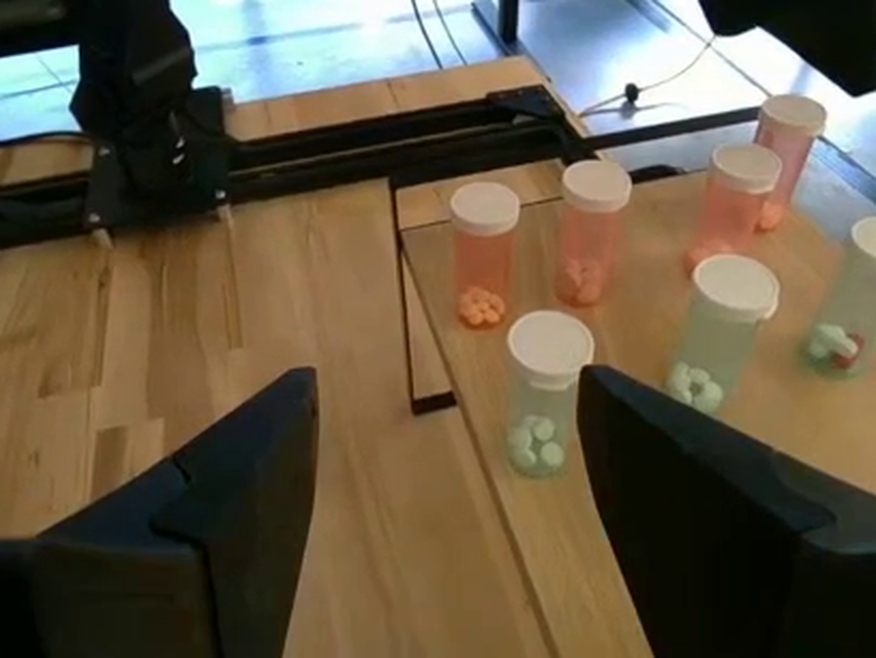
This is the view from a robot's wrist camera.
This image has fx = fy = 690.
Prompt: If the items were listed from top to bottom as they appear in the image, would the pink bottle at (596, 181) come after the white cap at (547, 337)?
1: yes
2: no
Response: 2

Prompt: Using screen coordinates where y increases downward, is the dy needed to move a cursor from the white cap at (547, 337) to the pink bottle at (596, 181) negative or positive?
1: negative
2: positive
Response: 1

